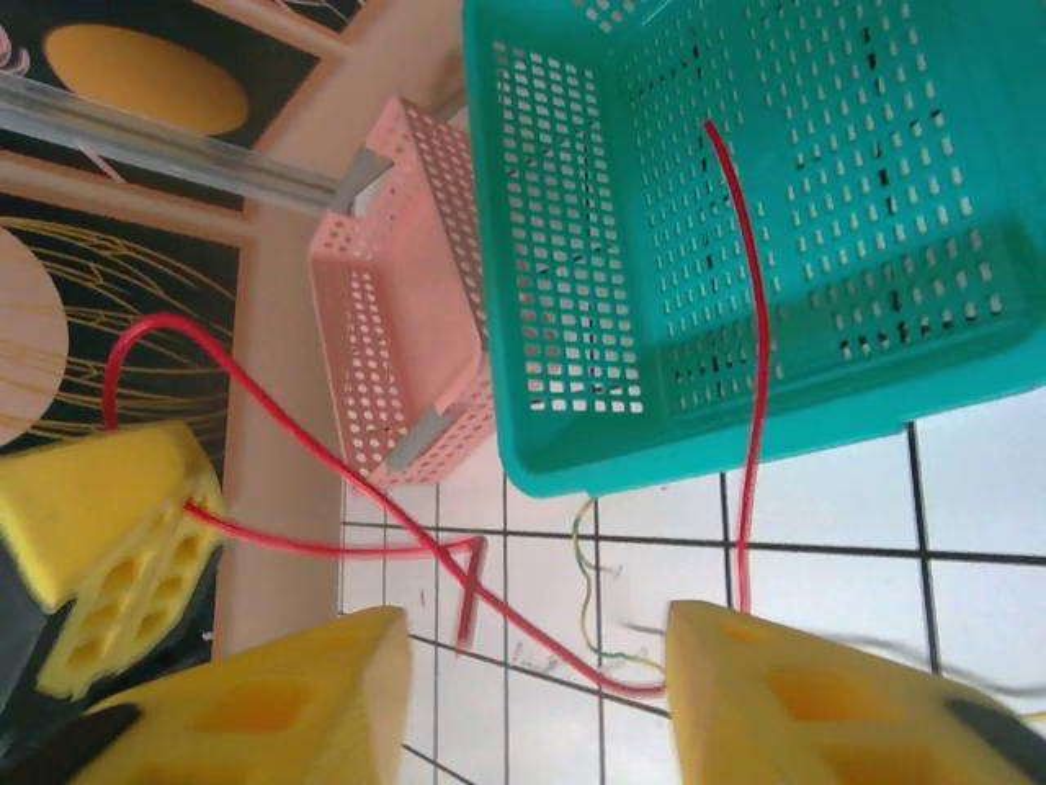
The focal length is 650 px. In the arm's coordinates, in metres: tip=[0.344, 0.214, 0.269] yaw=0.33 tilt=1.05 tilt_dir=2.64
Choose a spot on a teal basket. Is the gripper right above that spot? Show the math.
Teal basket: at (736, 213)
Where the gripper would land: (1036, 572)
Error right in the image ~ -0.105 m
Error up in the image ~ 0.198 m
Image right, in the arm's axes = (cos(yaw), sin(yaw)) = (cos(0.33), sin(0.33)) = (0.946, 0.324)
Image up, in the arm's axes = (-sin(yaw), cos(yaw)) = (-0.324, 0.946)
Move = error right * image right + error up * image up = -0.105 * (0.946, 0.324) + 0.198 * (-0.324, 0.946) = (-0.163, 0.153) m
Target = tip + move = (0.344, 0.214) + (-0.163, 0.153) = (0.181, 0.367) m
Length of the move = sqrt((-0.163)**2 + 0.153**2) = 0.224 m
Lined up (within 0.02 m)? 0.224 >= 0.02, so no
